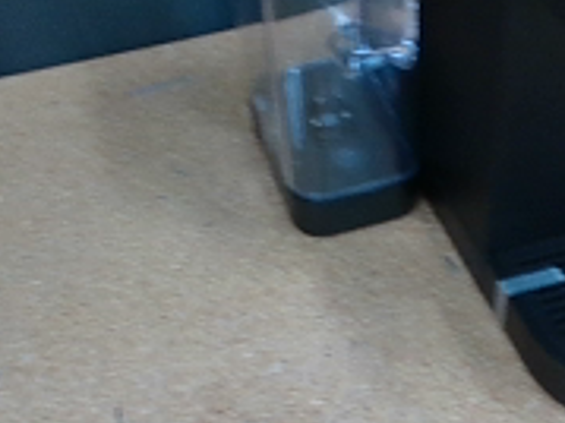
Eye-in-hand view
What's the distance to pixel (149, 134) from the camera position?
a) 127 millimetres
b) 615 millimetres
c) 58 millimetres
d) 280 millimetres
b
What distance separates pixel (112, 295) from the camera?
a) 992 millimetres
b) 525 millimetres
b
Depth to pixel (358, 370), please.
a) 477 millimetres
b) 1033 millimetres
a
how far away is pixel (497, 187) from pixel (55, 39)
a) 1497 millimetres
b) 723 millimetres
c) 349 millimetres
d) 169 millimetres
c
